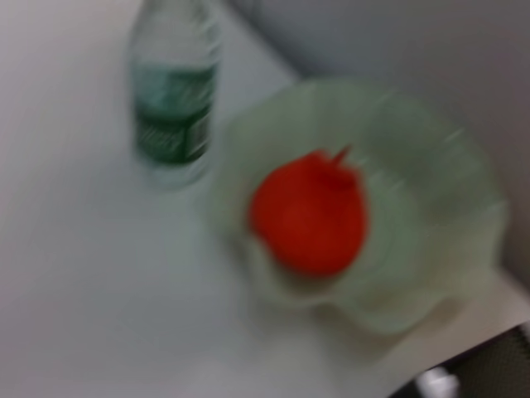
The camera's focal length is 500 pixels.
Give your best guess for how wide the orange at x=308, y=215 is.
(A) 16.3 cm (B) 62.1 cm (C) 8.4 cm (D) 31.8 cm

(C) 8.4 cm

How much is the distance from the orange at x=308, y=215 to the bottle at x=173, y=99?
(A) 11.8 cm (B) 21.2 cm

(A) 11.8 cm

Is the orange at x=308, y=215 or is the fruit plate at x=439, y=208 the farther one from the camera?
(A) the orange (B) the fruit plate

(B) the fruit plate

